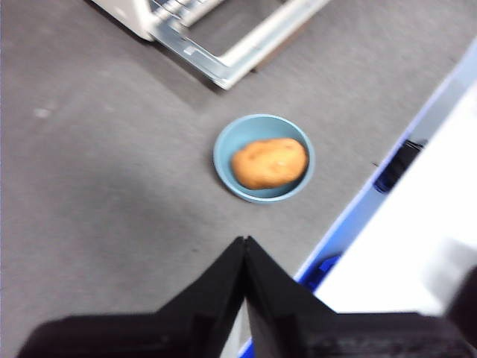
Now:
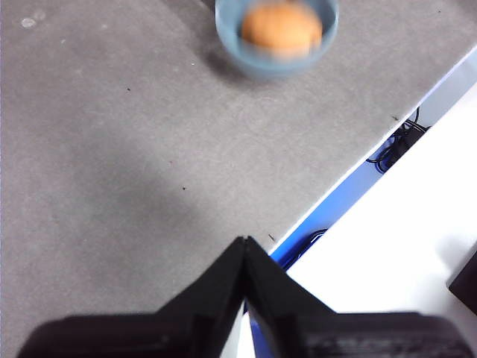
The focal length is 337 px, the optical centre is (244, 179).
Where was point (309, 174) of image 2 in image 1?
[303, 225]
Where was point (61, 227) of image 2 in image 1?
[90, 298]
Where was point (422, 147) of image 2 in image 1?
[401, 188]
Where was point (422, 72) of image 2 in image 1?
[394, 118]
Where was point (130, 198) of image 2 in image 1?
[148, 264]
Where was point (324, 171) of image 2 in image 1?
[316, 220]
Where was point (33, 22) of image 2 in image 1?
[46, 112]
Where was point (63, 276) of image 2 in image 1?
hidden
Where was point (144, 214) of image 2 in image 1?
[162, 278]
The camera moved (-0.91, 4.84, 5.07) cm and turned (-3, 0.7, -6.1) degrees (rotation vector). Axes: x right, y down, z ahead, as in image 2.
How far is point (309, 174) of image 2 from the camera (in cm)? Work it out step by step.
Match in image 1: (303, 225)
Lens distortion: small
With the camera's turn undone = (303, 225) rotated by (3, -0.7, 6.1) degrees = (294, 213)
Disparity in y = 213 - 174 = 39 px
Pixels from centre = 213 - 179 = 34 px
Depth = (focal length × move down - pixels from centre × move ahead) / disparity = (337 × 4.84 - 34 × 5.07) / 39 = (1631.08 - 172.38) / 39 = 1458.7 / 39 = 37.4 cm
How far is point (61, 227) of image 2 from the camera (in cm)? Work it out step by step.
Match in image 1: (90, 298)
Lens distortion: small
With the camera's turn undone = (90, 298) rotated by (3, -0.7, 6.1) degrees = (77, 262)
Disparity in y = 262 - 227 = 35 px
Pixels from centre = 262 - 179 = 83 px
Depth = (focal length × move down - pixels from centre × move ahead) / disparity = (337 × 4.84 - 83 × 5.07) / 35 = (1631.08 - 420.81) / 35 = 1210.27 / 35 = 34.6 cm
